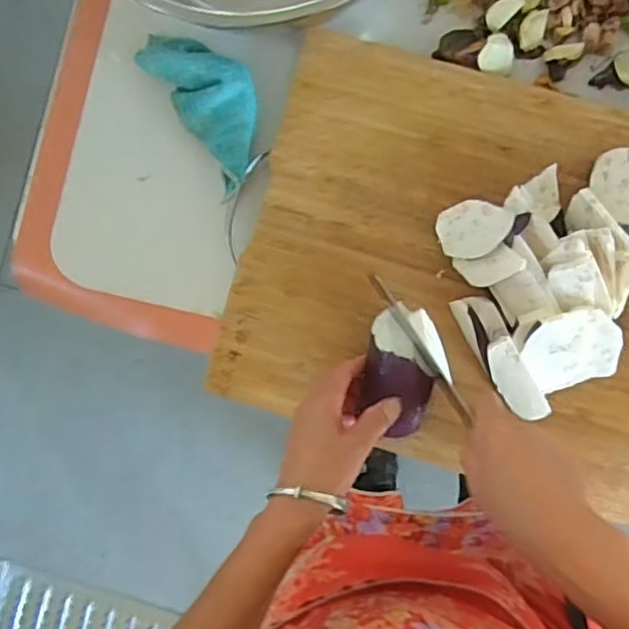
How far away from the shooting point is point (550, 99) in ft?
1.79

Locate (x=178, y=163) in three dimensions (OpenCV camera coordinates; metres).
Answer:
(-0.122, -0.135, 0.575)

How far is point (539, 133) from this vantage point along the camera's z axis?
1.779 ft

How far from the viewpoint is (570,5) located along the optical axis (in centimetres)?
54.1

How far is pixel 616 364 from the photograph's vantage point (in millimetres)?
517

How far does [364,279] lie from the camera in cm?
54.5

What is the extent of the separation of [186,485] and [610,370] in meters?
0.97

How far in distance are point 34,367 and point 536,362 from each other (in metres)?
1.10

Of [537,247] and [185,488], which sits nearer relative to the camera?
[537,247]

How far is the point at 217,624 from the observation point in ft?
1.25

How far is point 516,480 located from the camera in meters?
0.41

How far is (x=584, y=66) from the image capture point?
55.7 cm

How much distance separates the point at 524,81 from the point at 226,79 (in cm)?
25.8

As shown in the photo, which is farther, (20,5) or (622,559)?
(20,5)

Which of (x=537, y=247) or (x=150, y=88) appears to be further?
(x=150, y=88)

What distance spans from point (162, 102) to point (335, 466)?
353 mm

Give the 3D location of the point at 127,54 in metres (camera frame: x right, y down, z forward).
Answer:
(-0.166, -0.230, 0.568)

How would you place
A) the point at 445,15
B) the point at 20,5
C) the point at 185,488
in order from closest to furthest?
the point at 445,15 → the point at 185,488 → the point at 20,5

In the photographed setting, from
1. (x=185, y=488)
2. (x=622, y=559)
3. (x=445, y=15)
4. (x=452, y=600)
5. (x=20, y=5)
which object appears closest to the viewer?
(x=622, y=559)

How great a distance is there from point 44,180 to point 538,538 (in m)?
0.50

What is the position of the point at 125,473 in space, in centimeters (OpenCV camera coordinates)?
(-38.4, 32.3, 130.3)

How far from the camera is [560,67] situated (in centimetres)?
54.4

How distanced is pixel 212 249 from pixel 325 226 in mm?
108
